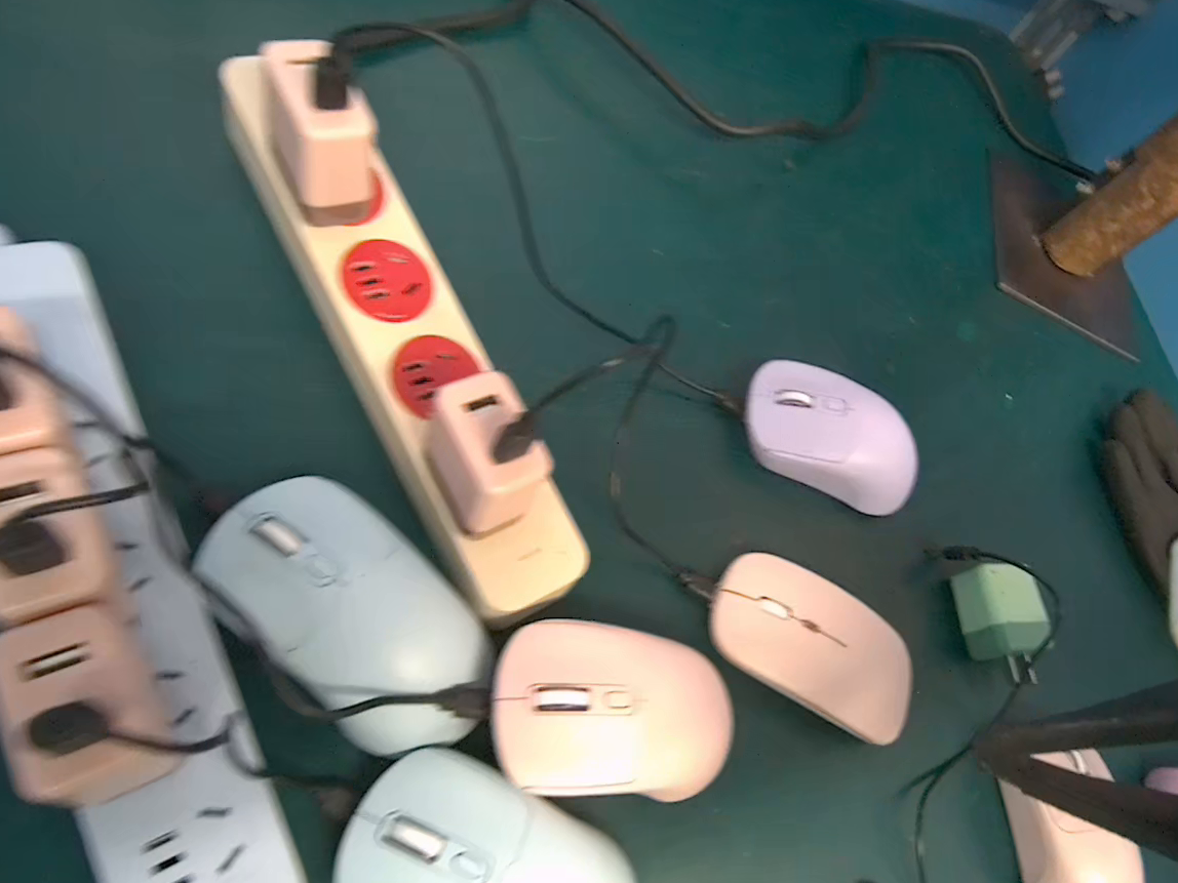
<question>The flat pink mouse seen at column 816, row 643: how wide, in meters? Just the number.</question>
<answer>0.056</answer>
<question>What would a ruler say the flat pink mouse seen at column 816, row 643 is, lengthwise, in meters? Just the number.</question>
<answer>0.107</answer>
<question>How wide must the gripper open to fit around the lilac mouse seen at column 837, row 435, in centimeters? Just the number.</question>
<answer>5.5</answer>
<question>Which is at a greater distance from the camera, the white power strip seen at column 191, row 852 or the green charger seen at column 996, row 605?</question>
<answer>green charger</answer>
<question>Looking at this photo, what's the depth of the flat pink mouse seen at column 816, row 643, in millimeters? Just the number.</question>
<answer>308</answer>
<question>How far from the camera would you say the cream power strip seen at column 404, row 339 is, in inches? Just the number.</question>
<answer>10.7</answer>
